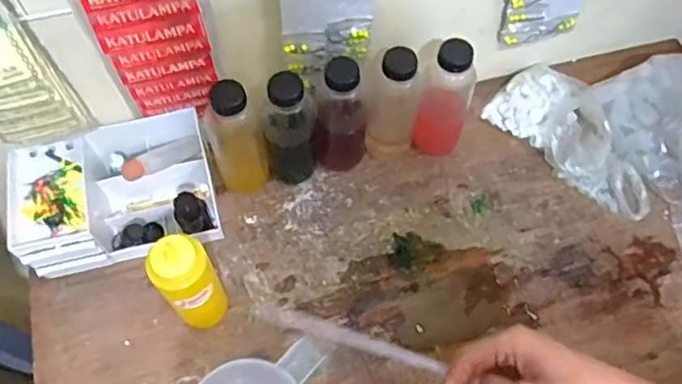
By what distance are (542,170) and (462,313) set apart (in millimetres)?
243

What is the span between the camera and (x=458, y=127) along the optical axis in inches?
32.88

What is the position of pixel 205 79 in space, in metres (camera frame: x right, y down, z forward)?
(-0.156, -0.129, 0.695)

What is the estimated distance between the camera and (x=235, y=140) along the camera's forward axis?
72.4 cm

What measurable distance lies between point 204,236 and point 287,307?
139 millimetres

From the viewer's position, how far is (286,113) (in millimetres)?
692

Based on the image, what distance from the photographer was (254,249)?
0.79 meters

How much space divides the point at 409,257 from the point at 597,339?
0.25 metres

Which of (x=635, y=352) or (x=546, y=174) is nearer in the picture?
(x=635, y=352)

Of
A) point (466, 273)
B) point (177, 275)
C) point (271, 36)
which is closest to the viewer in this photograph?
point (177, 275)

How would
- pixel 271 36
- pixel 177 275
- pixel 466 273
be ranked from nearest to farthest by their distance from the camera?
pixel 177 275 < pixel 271 36 < pixel 466 273

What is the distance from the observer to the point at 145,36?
594 millimetres

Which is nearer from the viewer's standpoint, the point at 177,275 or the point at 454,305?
the point at 177,275

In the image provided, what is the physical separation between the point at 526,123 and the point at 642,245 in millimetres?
224

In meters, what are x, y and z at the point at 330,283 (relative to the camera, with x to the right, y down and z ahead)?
(-0.013, 0.117, 0.772)

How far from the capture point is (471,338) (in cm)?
74.9

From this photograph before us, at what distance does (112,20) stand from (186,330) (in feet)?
1.24

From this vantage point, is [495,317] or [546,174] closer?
[495,317]

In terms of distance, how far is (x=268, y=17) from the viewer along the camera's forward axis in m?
0.68

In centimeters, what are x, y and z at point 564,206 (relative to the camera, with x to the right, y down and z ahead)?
(30.2, 1.9, 81.8)

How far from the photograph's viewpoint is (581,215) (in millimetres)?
812

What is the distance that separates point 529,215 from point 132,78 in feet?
1.74

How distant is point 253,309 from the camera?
75.4 centimetres
